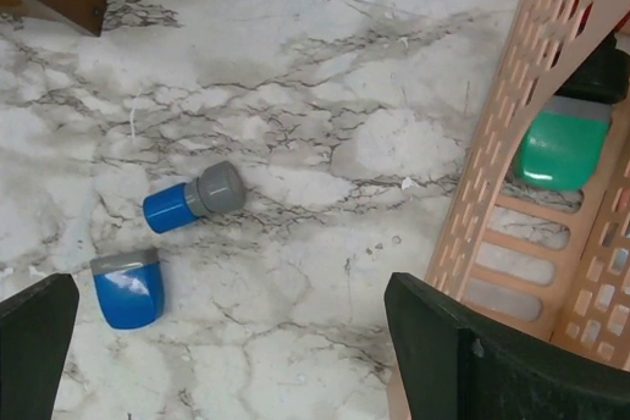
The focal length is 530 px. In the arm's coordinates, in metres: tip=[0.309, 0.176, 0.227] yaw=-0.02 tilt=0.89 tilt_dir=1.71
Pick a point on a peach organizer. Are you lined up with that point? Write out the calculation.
Peach organizer: at (569, 278)
Going straight down, the gripper lands at: (306, 247)
Error right in the picture ≈ 0.162 m
Error up in the picture ≈ -0.019 m
Picture right, in the arm's axes = (cos(yaw), sin(yaw)) = (cos(-0.02), sin(-0.02)) = (1.000, -0.020)
Picture up, in the arm's axes = (-sin(yaw), cos(yaw)) = (0.020, 1.000)
Move = error right * picture right + error up * picture up = 0.162 * (1.000, -0.020) + (-0.019) * (0.020, 1.000) = (0.162, -0.022) m
Target = tip + move = (0.309, 0.176) + (0.162, -0.022) = (0.471, 0.154) m
Distance to move = sqrt(0.162^2 + (-0.022)^2) = 0.163 m
Lined up (within 0.02 m)? 0.163 >= 0.02, so no
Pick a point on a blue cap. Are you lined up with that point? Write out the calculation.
Blue cap: at (127, 272)
Going straight down, the gripper lands at: (306, 247)
Error right in the picture ≈ -0.119 m
Error up in the picture ≈ -0.017 m
Picture right, in the arm's axes = (cos(yaw), sin(yaw)) = (cos(-0.02), sin(-0.02)) = (1.000, -0.020)
Picture up, in the arm's axes = (-sin(yaw), cos(yaw)) = (0.020, 1.000)
Move = error right * picture right + error up * picture up = -0.119 * (1.000, -0.020) + (-0.017) * (0.020, 1.000) = (-0.119, -0.015) m
Target = tip + move = (0.309, 0.176) + (-0.119, -0.015) = (0.190, 0.161) m
Distance to move = sqrt((-0.119)^2 + (-0.015)^2) = 0.120 m
Lined up (within 0.02 m)? 0.120 >= 0.02, so no
